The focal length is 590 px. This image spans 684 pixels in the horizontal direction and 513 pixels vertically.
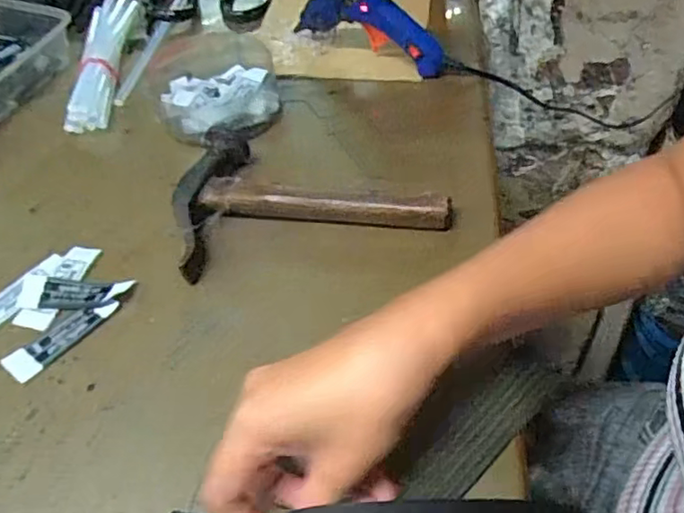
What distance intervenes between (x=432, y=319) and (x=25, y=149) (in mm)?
400

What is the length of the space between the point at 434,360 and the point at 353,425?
0.146ft

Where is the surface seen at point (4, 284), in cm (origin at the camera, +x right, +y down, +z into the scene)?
(-20.9, 1.8, 42.4)

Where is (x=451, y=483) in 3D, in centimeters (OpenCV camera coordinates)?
(5.8, 11.8, 30.1)

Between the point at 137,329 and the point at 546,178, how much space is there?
48.1cm

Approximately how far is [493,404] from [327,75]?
343 mm

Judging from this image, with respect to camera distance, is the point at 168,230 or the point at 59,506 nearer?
the point at 59,506

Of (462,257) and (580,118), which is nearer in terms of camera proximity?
(462,257)

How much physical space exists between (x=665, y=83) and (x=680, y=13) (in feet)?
0.246

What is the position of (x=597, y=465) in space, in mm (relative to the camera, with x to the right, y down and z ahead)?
(194, 159, 421)

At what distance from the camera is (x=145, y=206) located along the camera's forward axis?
462 mm

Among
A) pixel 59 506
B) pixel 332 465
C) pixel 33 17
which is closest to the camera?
pixel 332 465

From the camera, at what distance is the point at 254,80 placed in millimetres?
507

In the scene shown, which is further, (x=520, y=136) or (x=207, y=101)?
(x=520, y=136)

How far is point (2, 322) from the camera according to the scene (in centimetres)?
40.0

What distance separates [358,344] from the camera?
0.869 feet

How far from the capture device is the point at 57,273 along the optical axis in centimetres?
42.1

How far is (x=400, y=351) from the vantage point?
257 millimetres

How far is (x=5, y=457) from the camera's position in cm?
34.4

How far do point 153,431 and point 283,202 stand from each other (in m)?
0.163

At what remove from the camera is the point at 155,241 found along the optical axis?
0.434 meters

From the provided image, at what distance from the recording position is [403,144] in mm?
471

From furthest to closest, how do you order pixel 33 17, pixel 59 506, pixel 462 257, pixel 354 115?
pixel 33 17 > pixel 354 115 > pixel 462 257 > pixel 59 506
